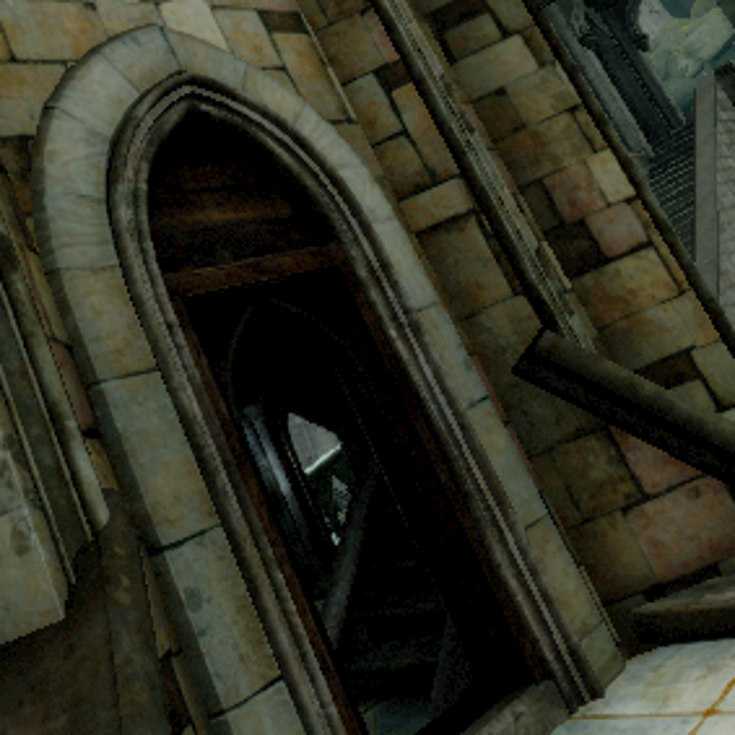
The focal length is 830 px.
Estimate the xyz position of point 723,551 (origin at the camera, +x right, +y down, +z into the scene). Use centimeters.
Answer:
(195, 102, 551)

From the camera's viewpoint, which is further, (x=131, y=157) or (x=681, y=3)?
(x=681, y=3)

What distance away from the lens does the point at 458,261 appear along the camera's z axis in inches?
221

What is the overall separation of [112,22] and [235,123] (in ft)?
3.04

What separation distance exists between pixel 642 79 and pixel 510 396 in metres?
26.6

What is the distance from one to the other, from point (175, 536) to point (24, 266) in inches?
52.2

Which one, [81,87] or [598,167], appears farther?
[598,167]

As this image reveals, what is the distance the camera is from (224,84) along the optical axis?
4.71 metres

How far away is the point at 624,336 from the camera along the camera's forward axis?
7547 millimetres

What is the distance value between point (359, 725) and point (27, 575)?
77.3 inches

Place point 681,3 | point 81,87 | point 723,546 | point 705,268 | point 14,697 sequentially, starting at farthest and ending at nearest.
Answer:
point 681,3
point 705,268
point 723,546
point 81,87
point 14,697

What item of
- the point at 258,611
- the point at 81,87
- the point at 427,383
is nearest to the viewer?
the point at 258,611

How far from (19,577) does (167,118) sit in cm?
273

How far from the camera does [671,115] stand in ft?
95.1

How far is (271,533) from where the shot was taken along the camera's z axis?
3989 millimetres

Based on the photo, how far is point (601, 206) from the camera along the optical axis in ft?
25.1

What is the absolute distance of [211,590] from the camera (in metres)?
3.59

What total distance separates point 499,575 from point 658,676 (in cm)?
93

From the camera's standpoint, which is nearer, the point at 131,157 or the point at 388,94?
the point at 131,157

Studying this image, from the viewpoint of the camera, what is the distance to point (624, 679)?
16.9 ft

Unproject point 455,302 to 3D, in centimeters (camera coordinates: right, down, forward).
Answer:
(52, -44, 559)

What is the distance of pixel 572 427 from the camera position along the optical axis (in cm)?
555

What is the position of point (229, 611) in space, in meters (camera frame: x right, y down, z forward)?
(-0.61, 1.02, 3.62)
